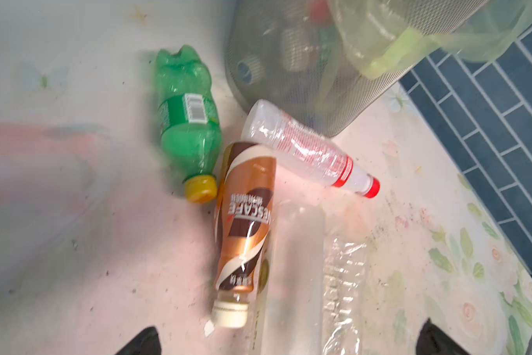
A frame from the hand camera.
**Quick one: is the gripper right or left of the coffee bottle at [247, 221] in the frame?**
right

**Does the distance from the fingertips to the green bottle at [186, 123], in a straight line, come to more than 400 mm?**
No.

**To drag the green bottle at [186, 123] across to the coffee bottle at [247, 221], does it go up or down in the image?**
down

